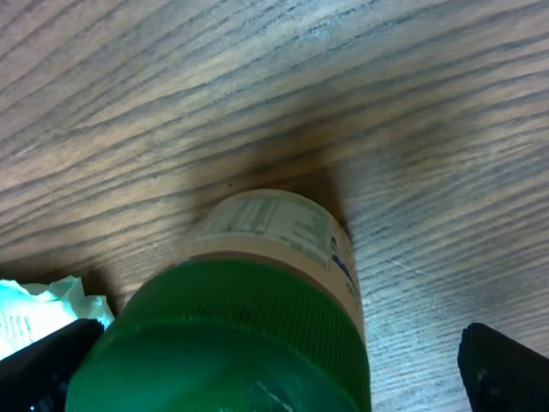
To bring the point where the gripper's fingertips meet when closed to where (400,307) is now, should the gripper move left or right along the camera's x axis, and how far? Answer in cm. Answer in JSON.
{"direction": "right", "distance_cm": 5.1}

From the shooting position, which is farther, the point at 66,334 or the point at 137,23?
the point at 137,23

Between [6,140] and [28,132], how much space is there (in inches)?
0.45

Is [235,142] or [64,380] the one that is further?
[235,142]

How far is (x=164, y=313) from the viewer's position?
2.76 inches

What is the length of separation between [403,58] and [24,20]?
0.456 ft

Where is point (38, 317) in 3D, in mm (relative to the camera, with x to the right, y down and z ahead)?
(-91, 43, 145)

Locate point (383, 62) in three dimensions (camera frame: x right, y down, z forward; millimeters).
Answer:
(37, -49, 125)

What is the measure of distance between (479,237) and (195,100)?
0.120 meters

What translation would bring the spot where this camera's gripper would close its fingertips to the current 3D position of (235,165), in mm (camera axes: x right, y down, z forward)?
(-17, -50, 50)

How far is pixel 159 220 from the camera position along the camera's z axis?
0.157 m

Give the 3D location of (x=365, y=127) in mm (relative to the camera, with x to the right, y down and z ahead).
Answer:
(33, -28, 133)

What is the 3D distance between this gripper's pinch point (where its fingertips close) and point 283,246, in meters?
0.024

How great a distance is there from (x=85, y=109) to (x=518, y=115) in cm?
16.0

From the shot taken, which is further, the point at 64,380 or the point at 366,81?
the point at 366,81

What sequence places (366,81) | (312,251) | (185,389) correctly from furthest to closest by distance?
(366,81) > (312,251) > (185,389)

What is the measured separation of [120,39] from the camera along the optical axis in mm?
136

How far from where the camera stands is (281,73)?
0.430 ft

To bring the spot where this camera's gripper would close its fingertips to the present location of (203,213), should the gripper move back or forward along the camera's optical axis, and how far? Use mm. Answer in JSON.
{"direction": "forward", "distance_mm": 58}

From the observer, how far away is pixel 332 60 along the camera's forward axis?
12.7cm

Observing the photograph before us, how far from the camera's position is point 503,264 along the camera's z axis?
0.141 meters

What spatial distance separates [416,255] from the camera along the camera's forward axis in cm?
14.5

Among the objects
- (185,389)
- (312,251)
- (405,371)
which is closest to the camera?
(185,389)

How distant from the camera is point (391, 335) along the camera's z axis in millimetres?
159

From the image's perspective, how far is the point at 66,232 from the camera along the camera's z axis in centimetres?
16.6

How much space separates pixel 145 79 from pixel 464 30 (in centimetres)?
11.3
